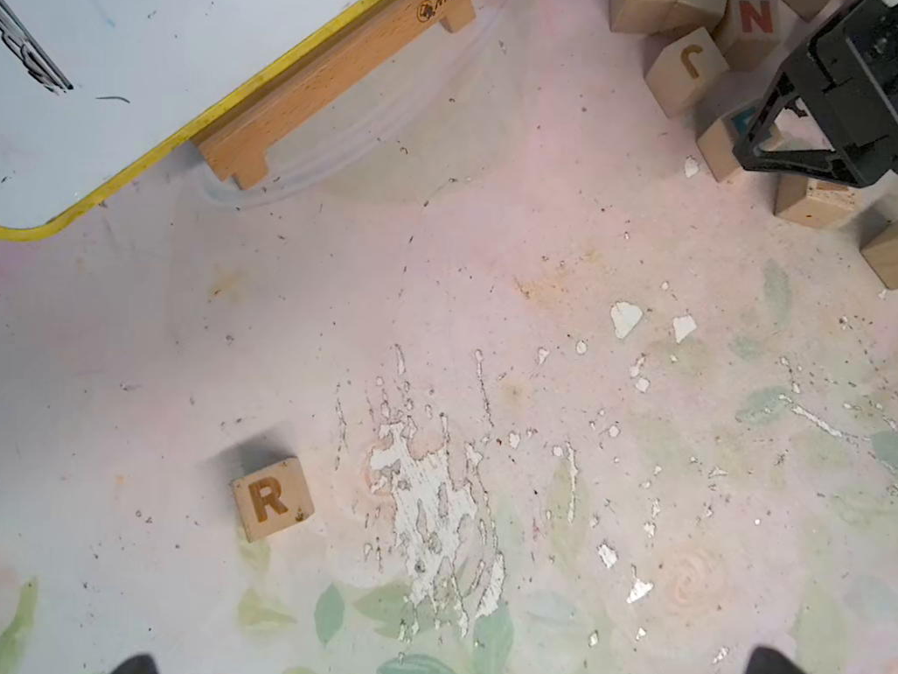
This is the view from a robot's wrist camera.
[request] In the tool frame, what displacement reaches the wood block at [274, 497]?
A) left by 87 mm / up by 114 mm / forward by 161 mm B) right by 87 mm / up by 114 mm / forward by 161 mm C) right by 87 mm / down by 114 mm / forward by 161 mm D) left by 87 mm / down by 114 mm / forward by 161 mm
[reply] D) left by 87 mm / down by 114 mm / forward by 161 mm
